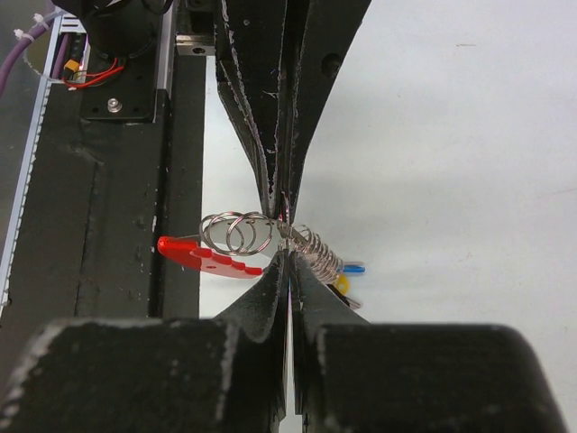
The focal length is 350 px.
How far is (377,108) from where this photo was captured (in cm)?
38.8

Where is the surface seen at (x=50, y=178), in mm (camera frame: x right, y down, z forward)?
(-229, -38, 329)

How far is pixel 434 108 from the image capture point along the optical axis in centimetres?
39.4

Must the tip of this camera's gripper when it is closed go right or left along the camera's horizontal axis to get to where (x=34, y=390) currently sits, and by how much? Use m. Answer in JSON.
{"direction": "left", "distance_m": 0.021}

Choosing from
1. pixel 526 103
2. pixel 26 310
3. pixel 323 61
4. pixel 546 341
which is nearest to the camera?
pixel 323 61

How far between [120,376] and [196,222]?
31.4 cm

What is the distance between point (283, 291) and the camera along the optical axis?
10.0 centimetres

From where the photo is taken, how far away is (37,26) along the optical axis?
38.5 cm

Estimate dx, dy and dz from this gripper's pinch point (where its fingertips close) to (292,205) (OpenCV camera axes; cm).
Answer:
(0.1, -2.3, 1.5)

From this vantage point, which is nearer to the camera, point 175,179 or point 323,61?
point 323,61

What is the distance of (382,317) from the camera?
1.032 feet

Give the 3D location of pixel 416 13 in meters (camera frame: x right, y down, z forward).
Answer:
(0.156, -0.259, 0.439)

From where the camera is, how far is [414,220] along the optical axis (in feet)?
1.142

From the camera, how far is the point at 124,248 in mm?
315

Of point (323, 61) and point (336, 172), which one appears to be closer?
point (323, 61)

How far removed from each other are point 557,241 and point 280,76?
1.180 feet

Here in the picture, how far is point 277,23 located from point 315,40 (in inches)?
0.57

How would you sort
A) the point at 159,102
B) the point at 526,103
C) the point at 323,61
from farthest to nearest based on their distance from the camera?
the point at 526,103
the point at 159,102
the point at 323,61

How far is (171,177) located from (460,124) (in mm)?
315

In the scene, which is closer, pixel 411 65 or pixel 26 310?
pixel 26 310

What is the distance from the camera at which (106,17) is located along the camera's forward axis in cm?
32.0

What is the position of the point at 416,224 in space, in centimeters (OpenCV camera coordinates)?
(12.1, 0.5, 34.7)

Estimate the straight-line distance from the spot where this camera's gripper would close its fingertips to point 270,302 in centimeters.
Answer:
5.9

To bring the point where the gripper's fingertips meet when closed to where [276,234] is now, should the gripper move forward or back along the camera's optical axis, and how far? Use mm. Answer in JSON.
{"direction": "forward", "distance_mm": 21}

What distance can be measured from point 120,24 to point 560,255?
48.5 cm

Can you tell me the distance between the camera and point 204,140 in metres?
0.362

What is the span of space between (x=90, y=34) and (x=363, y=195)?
31.1 cm
